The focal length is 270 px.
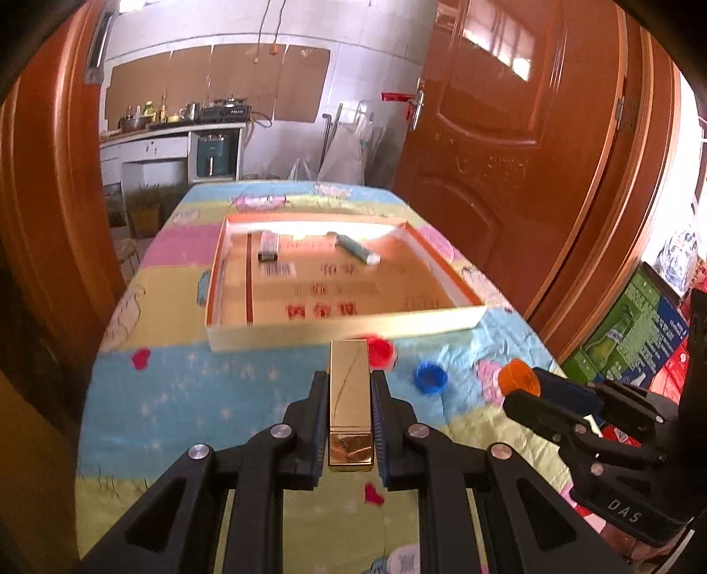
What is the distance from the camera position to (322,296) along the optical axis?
297 millimetres

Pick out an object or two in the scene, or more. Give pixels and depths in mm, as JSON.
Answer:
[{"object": "small flat box", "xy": [267, 245], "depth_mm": 331}, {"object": "tube", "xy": [358, 250], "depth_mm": 371}, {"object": "shiny gold rectangular box", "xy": [349, 398], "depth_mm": 109}, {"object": "shallow cardboard tray", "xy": [345, 331], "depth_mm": 246}]

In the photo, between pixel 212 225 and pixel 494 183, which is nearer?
pixel 212 225

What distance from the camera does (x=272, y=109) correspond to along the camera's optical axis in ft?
5.134

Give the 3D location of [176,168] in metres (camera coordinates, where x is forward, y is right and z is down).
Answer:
(1.440, -1.242, -0.997)

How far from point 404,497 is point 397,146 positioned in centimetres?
177.2

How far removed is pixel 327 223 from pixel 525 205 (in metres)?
0.521

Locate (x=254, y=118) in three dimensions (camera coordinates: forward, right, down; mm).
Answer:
(1534, -704, -1392)

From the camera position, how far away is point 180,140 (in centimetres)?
112.9

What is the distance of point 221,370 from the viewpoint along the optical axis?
0.672ft

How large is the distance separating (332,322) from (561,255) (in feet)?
1.940

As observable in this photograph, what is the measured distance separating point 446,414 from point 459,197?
0.772m

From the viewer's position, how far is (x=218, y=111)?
110.7 cm

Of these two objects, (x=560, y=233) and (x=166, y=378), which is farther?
(x=560, y=233)

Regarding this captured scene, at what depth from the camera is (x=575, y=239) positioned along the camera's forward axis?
46.3cm

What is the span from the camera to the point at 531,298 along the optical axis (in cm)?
58.2

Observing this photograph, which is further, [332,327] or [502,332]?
[502,332]

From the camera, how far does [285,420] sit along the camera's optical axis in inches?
3.50
